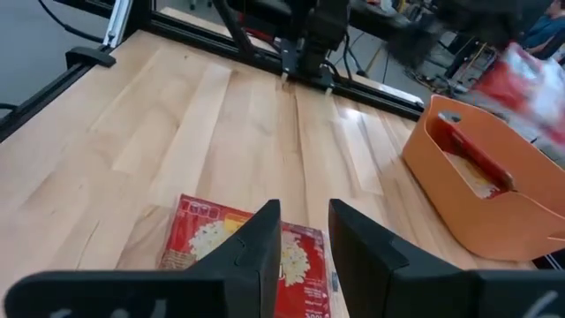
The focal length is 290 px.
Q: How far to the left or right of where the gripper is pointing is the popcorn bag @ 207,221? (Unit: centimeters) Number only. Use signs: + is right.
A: -8.9
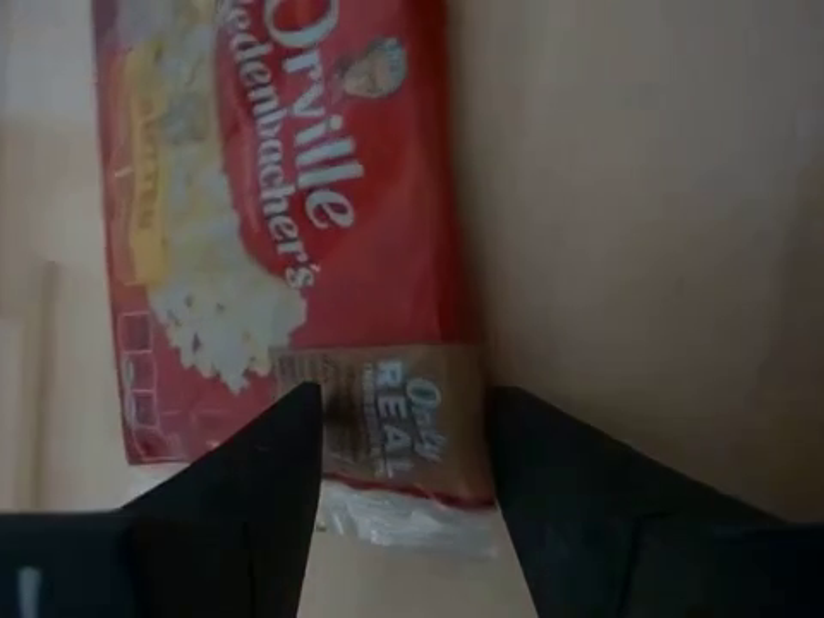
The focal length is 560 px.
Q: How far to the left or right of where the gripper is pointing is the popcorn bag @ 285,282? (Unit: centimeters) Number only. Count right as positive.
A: -2.6
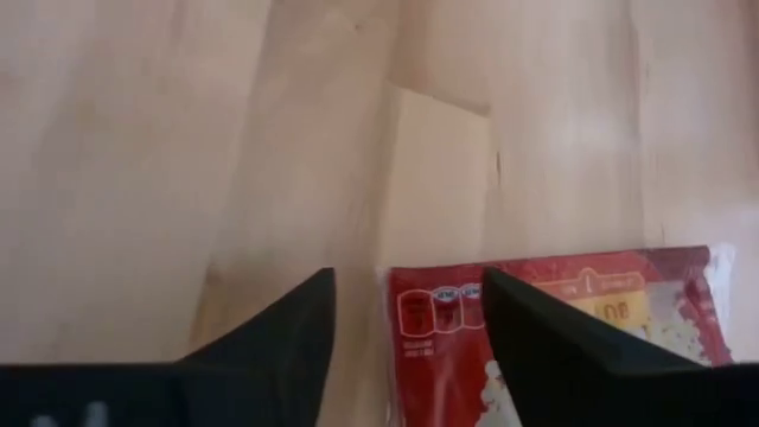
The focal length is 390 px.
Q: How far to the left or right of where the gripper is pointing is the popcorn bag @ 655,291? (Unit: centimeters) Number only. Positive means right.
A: 10.6
